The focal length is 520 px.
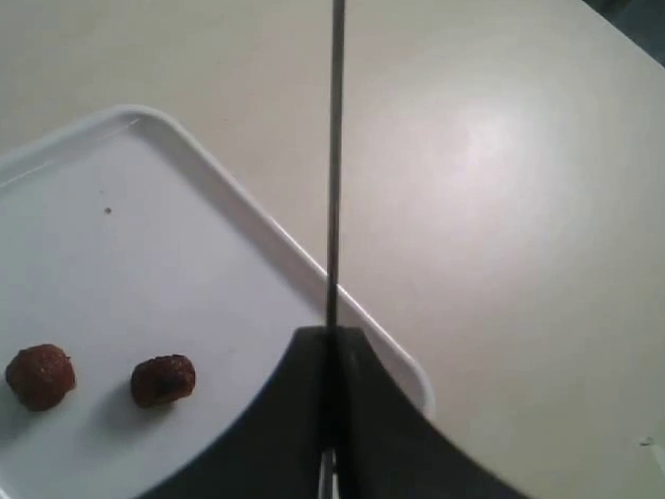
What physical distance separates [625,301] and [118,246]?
1.225 feet

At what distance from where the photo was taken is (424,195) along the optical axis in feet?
1.28

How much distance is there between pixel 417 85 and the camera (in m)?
0.45

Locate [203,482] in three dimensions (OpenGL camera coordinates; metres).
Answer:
(-0.015, -0.027, -0.062)

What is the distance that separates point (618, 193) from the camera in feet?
1.60

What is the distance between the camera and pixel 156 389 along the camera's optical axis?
0.24m

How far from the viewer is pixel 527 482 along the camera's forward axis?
1.012ft

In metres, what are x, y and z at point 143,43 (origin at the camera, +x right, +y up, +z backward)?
(-0.130, 0.141, -0.354)

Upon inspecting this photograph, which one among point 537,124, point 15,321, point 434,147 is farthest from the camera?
point 537,124

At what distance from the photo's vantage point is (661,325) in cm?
41.9

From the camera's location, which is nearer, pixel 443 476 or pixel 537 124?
pixel 443 476

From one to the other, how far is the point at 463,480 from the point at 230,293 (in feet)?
0.78

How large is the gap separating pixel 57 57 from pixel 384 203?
0.760 ft

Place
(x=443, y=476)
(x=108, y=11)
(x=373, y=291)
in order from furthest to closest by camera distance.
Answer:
(x=108, y=11)
(x=373, y=291)
(x=443, y=476)

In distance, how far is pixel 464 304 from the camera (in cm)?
35.4

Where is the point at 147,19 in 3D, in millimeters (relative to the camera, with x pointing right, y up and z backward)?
(-132, 164, -367)

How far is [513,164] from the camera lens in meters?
0.45

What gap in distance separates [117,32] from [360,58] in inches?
7.58

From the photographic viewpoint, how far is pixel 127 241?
0.28 m

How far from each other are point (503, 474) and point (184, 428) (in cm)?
18.0

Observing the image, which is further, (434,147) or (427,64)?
(427,64)

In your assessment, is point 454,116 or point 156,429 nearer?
point 156,429

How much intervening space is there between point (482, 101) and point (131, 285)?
35.3cm
